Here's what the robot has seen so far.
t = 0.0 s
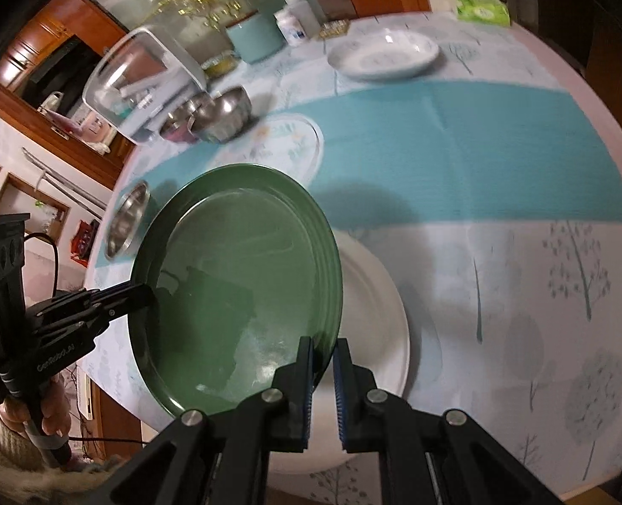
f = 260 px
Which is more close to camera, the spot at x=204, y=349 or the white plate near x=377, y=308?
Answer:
spot at x=204, y=349
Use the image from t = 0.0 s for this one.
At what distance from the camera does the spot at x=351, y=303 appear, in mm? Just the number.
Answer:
209
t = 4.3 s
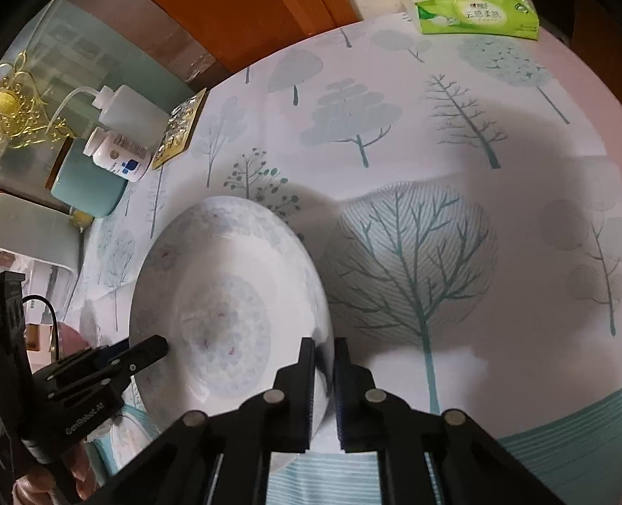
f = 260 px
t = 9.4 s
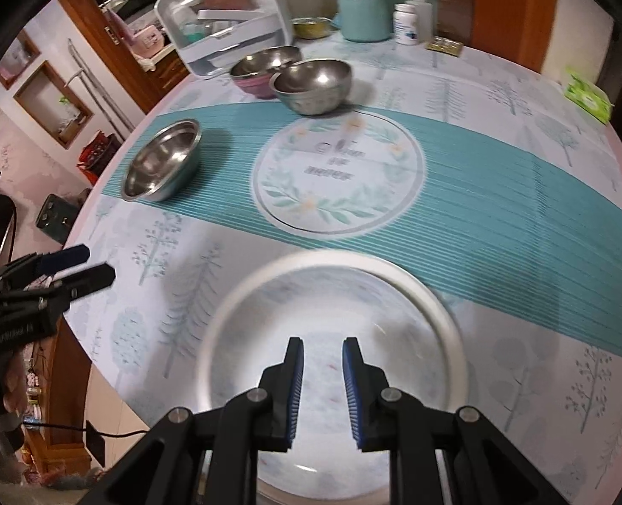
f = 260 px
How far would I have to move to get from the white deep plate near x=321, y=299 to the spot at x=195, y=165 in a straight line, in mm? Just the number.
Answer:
258
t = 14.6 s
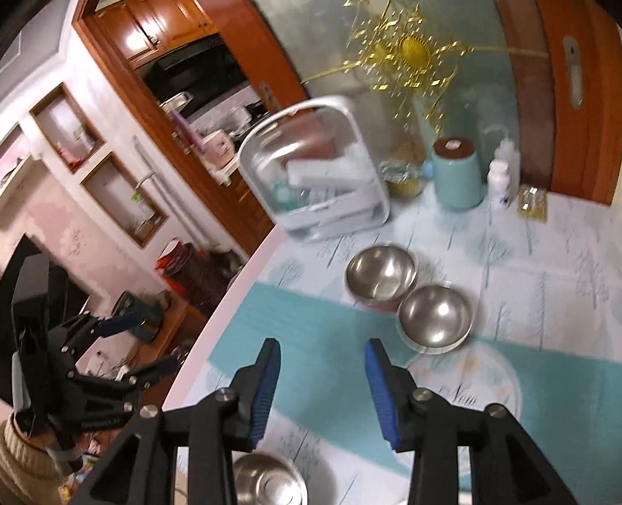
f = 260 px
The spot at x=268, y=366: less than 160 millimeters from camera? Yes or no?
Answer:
yes
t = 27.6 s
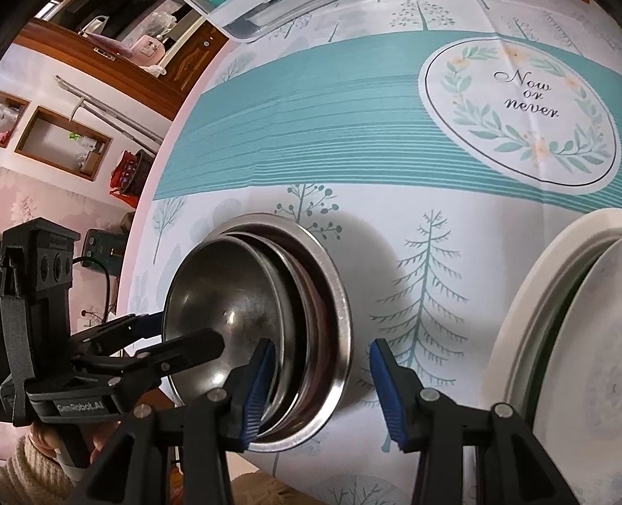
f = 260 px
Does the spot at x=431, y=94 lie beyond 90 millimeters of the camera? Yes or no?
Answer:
yes
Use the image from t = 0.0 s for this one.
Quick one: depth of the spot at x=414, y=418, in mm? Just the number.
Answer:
59
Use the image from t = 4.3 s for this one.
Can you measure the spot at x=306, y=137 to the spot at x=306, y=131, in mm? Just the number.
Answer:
6
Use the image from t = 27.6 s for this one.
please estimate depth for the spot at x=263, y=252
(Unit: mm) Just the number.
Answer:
132
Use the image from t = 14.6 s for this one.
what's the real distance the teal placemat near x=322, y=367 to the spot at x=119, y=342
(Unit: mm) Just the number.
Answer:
1625
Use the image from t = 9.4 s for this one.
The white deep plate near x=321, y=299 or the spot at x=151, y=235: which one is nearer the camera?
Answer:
white deep plate near x=321, y=299
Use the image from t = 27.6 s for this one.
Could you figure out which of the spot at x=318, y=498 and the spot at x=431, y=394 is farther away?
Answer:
spot at x=318, y=498
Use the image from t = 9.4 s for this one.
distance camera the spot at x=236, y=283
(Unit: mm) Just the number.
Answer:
246
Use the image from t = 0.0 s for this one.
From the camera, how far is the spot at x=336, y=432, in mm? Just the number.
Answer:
171
